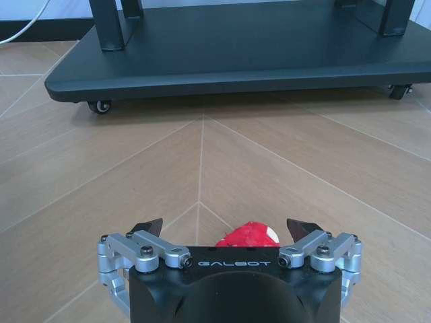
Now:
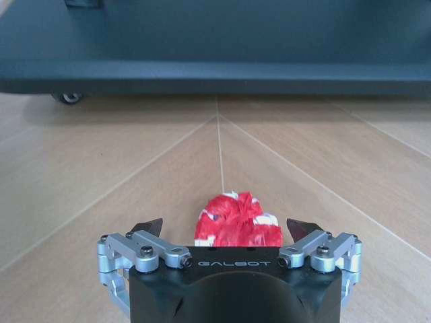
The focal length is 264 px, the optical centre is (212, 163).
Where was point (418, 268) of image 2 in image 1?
[341, 202]
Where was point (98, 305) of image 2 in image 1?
[110, 220]
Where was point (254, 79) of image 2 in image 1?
[220, 82]
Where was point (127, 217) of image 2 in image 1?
[133, 175]
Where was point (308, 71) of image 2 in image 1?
[258, 75]
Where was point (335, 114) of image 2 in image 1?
[295, 110]
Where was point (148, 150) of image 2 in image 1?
[152, 137]
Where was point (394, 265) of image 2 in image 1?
[323, 200]
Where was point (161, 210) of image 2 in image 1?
[157, 171]
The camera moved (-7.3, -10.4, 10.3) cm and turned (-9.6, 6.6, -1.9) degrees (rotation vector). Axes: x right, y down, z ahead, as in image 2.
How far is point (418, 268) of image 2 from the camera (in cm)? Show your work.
Same point in image 1: (341, 202)
Lens distortion: small
With the camera's turn undone = (341, 202) rotated by (9.6, -6.6, 1.9) degrees = (303, 160)
Disparity in x = 303 - 418 = -115 px
Pixels from centre = 303 - 212 = 91 px
Depth = (focal length × move right - pixels from centre × move ahead) / disparity = (264 × (-7.3) - 91 × 10.3) / (-115) = (-1927.2 - 937.3) / (-115) = -2864.5 / (-115) = 24.9 cm
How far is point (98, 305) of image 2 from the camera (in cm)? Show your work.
Same point in image 1: (110, 220)
Lens distortion: small
With the camera's turn undone = (110, 220) rotated by (9.6, -6.6, 1.9) degrees = (75, 173)
Disparity in y = 173 - 305 = -132 px
Pixels from centre = 173 - 163 = 10 px
Depth = (focal length × move down - pixels from centre × move ahead) / disparity = (264 × (-10.4) - 10 × 10.3) / (-132) = (-2745.6 - 103) / (-132) = -2848.6 / (-132) = 21.6 cm
